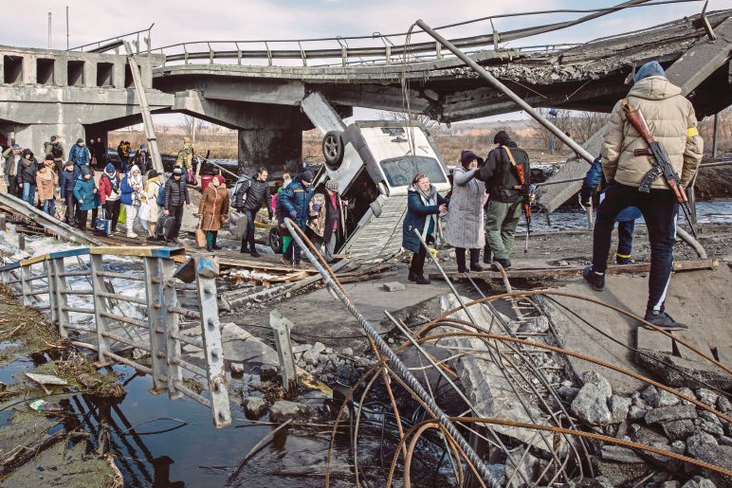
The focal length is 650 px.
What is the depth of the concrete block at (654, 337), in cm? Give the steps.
Opposite edges: (636, 337), (672, 341)
Actual size ≈ 27.1 cm
Size in the image = √((672 − 636)² + (341 − 337)²) = 36 px
Depth = focal length × actual size ÷ size in the image = 650 × 27.1 ÷ 36 = 489.3 cm
